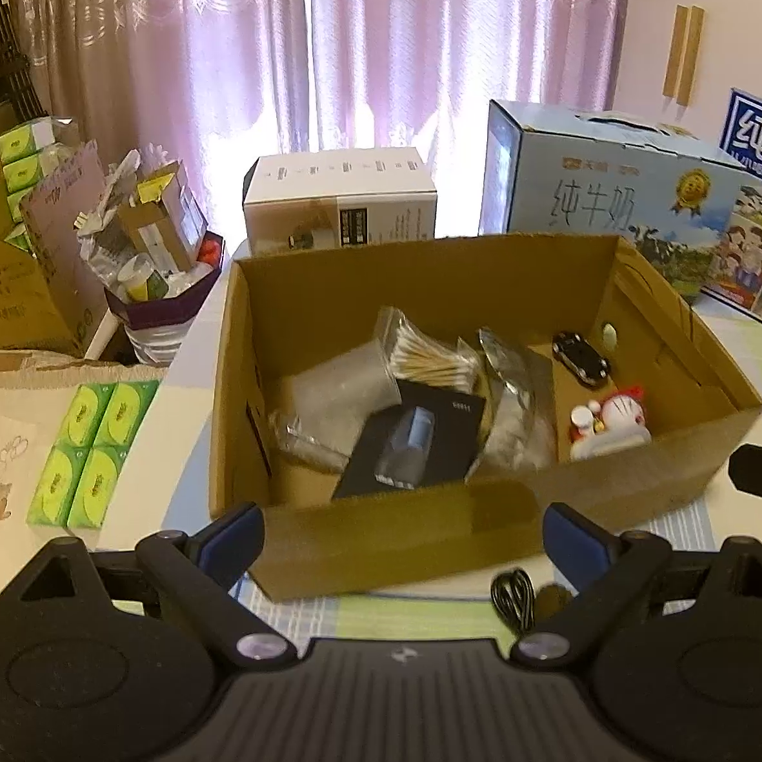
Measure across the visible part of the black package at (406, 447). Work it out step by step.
Actual size ≈ 7.9 cm
Endpoints: (359, 437), (472, 461)
Apparent size = √((472 − 359)² + (461 − 437)²) = 116 px
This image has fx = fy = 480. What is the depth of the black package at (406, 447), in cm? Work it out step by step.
Depth = focal length × actual size / apparent size = 480 × 7.9 / 116 = 32.7 cm
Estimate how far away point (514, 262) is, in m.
0.385
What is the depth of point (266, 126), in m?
1.214
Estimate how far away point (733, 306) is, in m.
0.531
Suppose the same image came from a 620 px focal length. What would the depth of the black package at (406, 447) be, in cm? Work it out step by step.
Depth = focal length × actual size / apparent size = 620 × 7.9 / 116 = 42.2 cm
